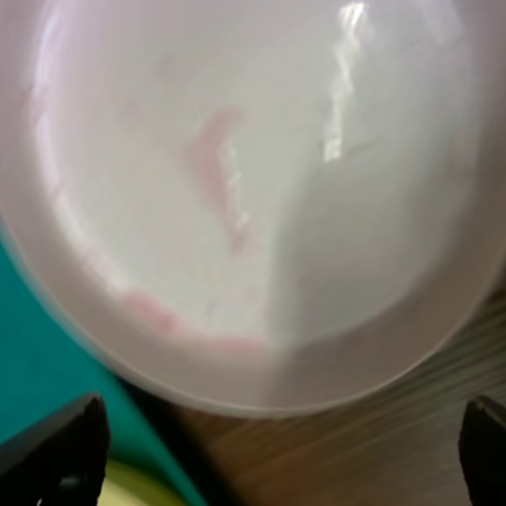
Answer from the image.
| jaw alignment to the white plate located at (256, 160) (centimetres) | 1 to the left; 3 up |
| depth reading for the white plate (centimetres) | 16 |
